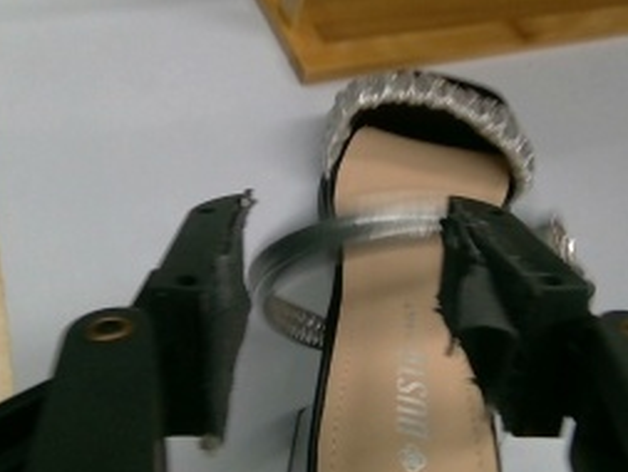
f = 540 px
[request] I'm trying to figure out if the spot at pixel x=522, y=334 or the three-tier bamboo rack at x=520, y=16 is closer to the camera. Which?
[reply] The spot at pixel x=522, y=334
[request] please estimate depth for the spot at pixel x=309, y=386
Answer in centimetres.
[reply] 20.1 centimetres
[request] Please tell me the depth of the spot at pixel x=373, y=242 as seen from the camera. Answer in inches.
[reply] 7.6 inches
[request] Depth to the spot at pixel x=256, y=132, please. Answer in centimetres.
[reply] 26.4 centimetres
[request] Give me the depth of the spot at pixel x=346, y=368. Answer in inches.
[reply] 6.4 inches
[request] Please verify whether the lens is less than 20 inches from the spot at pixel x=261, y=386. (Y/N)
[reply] Y
